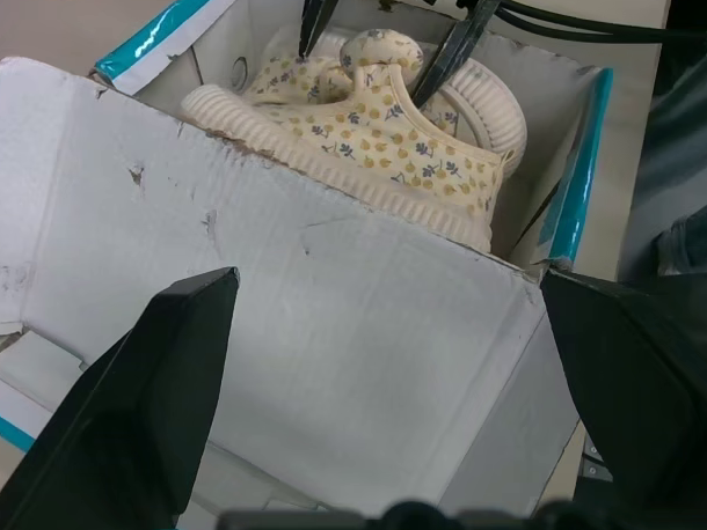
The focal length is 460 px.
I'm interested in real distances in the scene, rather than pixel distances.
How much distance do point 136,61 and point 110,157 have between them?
0.177ft

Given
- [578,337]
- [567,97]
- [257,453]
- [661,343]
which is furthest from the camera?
[567,97]

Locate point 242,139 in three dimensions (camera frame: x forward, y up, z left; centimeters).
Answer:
(17.9, 5.0, 4.4)

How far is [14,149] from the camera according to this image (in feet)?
0.591

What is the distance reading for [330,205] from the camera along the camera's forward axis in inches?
6.31

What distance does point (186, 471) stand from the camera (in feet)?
0.237

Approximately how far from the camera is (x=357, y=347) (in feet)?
0.547

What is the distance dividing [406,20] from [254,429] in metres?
0.223

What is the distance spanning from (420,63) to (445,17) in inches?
1.84

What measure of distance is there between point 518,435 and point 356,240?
0.086m

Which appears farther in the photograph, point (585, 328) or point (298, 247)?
point (298, 247)

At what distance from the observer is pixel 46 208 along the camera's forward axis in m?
0.191

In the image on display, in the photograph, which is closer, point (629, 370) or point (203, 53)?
point (629, 370)

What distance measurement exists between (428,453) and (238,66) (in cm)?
24.5

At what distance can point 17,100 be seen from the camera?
0.572 feet

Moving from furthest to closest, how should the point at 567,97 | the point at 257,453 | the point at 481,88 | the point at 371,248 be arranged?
the point at 567,97, the point at 481,88, the point at 257,453, the point at 371,248

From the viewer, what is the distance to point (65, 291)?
0.656ft

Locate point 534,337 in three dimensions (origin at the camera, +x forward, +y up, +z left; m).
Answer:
(0.150, -0.024, -0.059)

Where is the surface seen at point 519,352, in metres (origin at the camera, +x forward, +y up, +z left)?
(0.152, -0.029, -0.055)

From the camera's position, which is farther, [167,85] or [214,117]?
[167,85]

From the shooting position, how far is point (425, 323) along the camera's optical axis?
0.524ft

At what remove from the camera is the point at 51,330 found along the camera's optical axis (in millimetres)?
210
